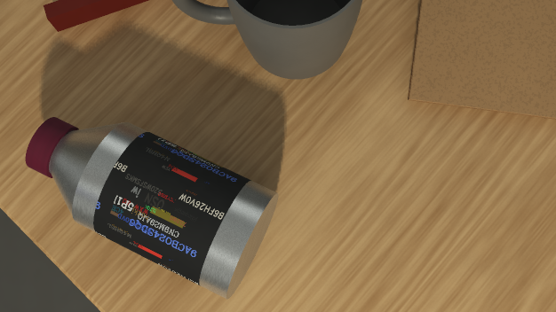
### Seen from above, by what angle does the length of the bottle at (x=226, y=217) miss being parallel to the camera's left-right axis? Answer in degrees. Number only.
26

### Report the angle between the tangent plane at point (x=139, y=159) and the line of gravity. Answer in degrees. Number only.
68

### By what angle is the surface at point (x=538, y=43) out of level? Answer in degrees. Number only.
15

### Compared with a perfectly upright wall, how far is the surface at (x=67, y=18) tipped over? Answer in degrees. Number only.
0

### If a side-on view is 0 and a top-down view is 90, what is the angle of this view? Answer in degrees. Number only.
77

